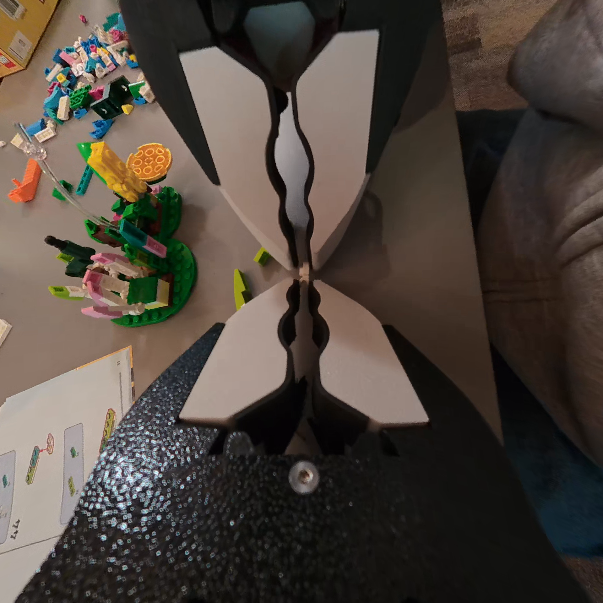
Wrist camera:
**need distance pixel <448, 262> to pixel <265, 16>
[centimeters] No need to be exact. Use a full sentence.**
Pixel <448, 262> and pixel <265, 16> are 13cm apart.

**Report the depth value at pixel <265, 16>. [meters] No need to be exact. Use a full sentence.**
In camera coordinates, pixel <265, 16> has a depth of 0.09m.

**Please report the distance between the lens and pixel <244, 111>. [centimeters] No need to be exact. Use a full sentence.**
Pixel <244, 111> has a depth from the camera of 9cm.

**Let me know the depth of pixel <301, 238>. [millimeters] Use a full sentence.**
Pixel <301, 238> is at a depth of 160mm.

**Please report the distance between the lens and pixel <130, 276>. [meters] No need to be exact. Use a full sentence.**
The camera sees pixel <130, 276> at a depth of 0.16m.

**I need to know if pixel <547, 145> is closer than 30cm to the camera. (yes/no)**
Yes

